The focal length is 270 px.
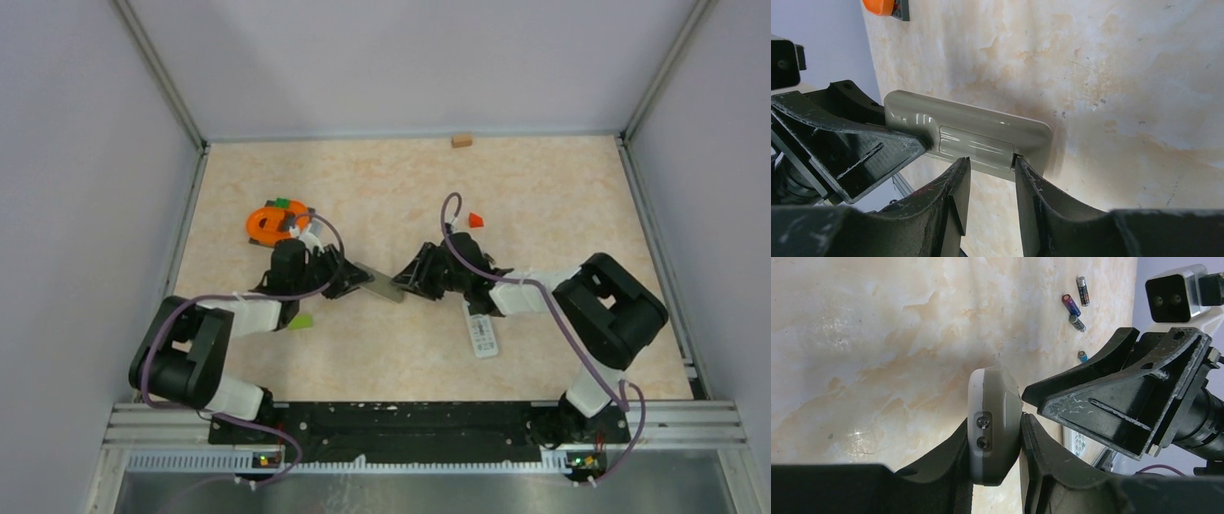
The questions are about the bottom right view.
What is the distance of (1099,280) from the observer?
1.396ft

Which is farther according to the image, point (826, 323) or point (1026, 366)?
point (1026, 366)

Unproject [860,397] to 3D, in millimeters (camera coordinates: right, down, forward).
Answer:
(-72, 6, 142)

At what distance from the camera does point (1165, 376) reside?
0.608 feet

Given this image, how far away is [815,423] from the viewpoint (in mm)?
127

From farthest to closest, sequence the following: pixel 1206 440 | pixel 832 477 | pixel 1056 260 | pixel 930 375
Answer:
pixel 1056 260
pixel 1206 440
pixel 930 375
pixel 832 477

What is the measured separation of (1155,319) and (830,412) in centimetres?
26.2

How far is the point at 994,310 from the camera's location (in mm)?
223

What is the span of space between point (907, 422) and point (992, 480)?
84 mm

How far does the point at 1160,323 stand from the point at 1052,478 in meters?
0.231

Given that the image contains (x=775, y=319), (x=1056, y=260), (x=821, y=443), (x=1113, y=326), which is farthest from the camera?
(x=1113, y=326)

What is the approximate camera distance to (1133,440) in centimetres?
19.6

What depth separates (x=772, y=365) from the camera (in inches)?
4.36

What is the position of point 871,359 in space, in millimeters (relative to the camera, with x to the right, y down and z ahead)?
(-67, -14, 145)

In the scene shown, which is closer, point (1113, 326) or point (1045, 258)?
point (1045, 258)

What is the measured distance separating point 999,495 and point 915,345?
6.97 inches

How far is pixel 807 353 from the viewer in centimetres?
12.0

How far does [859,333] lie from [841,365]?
0.061 ft

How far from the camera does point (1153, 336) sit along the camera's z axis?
0.224 metres

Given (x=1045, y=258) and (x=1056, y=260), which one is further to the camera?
(x=1056, y=260)

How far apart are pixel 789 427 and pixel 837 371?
3.2 centimetres

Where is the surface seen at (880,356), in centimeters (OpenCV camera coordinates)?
(-6.4, -1.6, 14.9)

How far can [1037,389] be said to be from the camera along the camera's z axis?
0.720ft
